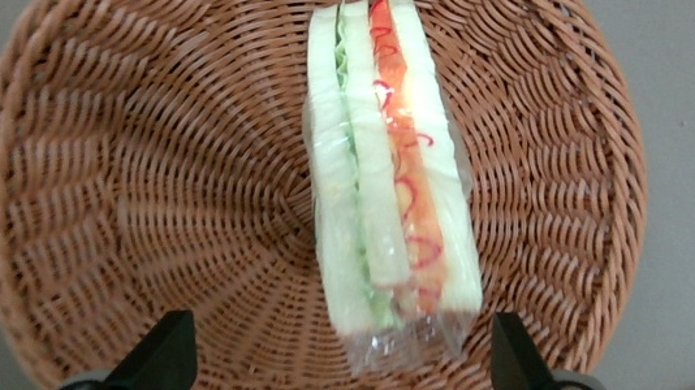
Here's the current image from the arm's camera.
- Which has the lower depth value, the basket or the slippery sandwich?
A. the slippery sandwich B. the basket
- A. the slippery sandwich
- Tell me how wide the slippery sandwich is.
A. 5.0cm B. 7.6cm
- A. 5.0cm
